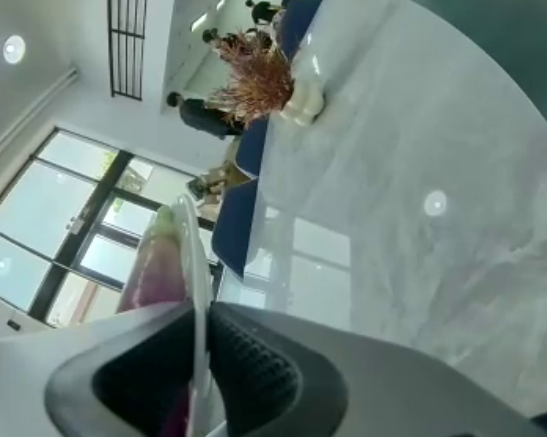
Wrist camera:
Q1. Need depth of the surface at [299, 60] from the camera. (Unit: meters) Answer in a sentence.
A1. The distance from the camera to the surface at [299, 60] is 0.828 m.

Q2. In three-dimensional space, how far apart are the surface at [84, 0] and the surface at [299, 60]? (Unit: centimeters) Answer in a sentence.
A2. The distance of the surface at [84, 0] from the surface at [299, 60] is about 481.9 cm.

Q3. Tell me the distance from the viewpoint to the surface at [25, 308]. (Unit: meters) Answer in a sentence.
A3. Relative to the camera, the surface at [25, 308] sits at a depth of 2.247 m.

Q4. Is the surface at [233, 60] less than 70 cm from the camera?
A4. Yes

